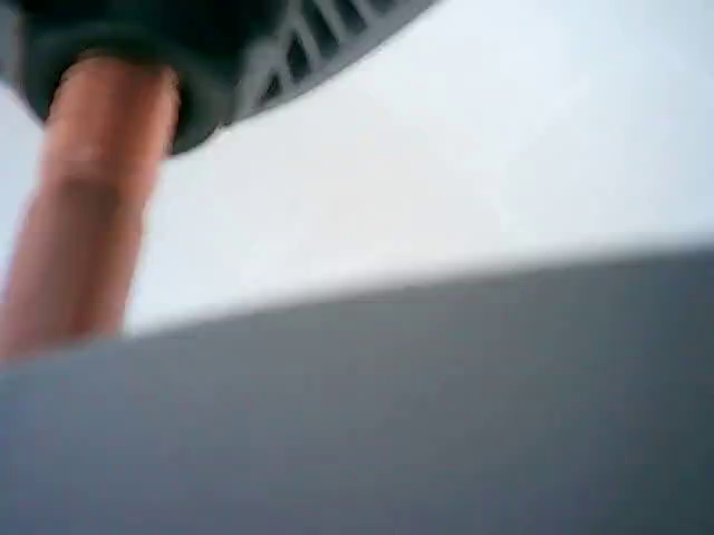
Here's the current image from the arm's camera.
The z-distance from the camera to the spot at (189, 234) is 12 in.
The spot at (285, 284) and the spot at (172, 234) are 4 in apart.
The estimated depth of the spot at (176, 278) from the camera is 11 in.
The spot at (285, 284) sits 11 in from the camera.
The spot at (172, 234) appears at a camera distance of 13 in.
